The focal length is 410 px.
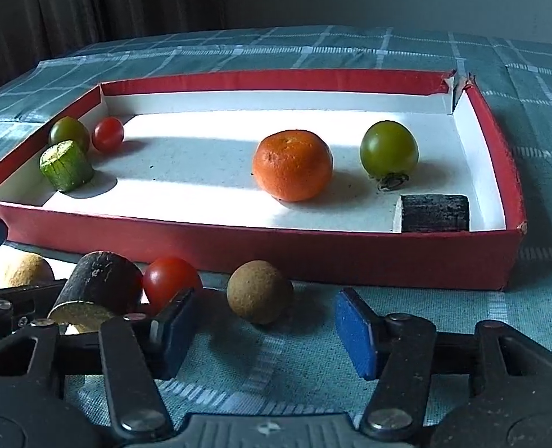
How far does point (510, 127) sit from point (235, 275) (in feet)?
0.802

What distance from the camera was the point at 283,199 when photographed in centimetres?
23.3

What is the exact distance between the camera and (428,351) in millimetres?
81

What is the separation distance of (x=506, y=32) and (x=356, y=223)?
3.199ft

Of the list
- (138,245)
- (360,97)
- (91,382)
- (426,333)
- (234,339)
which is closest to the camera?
(426,333)

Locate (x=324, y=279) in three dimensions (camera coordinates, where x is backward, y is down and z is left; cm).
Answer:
(-18.1, 2.4, -2.1)

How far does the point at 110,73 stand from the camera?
1.651ft

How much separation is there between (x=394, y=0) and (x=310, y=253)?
107.1 centimetres

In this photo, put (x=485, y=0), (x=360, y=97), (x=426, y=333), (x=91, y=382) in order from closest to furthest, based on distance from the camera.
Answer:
(x=426, y=333)
(x=91, y=382)
(x=360, y=97)
(x=485, y=0)

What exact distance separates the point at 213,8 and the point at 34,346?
4.645ft

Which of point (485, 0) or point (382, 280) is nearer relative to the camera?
point (382, 280)

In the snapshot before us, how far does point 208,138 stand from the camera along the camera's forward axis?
0.305m

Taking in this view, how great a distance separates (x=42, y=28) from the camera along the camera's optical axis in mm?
824

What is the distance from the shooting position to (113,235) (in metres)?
0.192

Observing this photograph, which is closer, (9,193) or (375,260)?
(375,260)

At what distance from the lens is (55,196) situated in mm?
265

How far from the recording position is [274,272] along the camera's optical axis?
16.7 cm

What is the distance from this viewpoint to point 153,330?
100 mm

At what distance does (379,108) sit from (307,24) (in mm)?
1002

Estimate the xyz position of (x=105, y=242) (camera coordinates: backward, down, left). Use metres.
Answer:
(-0.198, 0.010, 0.085)

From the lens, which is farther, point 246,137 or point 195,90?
point 195,90

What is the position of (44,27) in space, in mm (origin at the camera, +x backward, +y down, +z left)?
(-826, -467, 562)

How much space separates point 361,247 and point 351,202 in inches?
2.83
